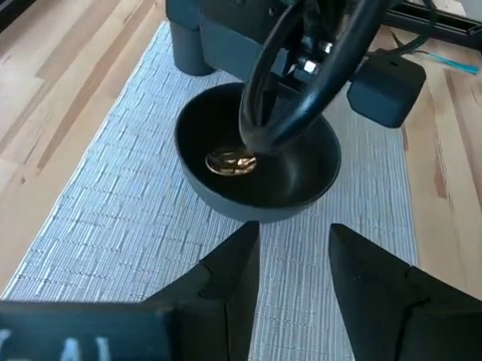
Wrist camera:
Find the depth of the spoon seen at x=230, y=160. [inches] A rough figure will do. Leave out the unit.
14
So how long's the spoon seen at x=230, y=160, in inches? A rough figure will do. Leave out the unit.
2
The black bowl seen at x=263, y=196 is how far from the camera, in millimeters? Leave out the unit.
343
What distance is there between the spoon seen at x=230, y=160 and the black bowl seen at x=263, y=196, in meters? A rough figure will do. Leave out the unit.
0.05
